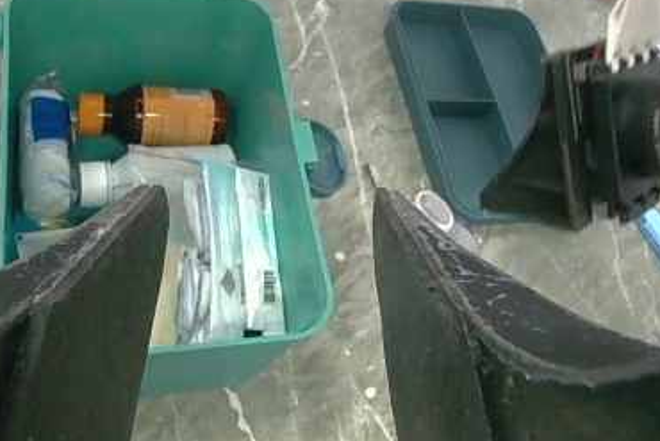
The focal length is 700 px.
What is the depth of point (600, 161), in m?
0.380
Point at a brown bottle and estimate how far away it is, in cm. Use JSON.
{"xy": [145, 115], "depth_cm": 46.4}
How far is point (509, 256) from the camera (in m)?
0.549
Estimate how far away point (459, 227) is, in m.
0.548
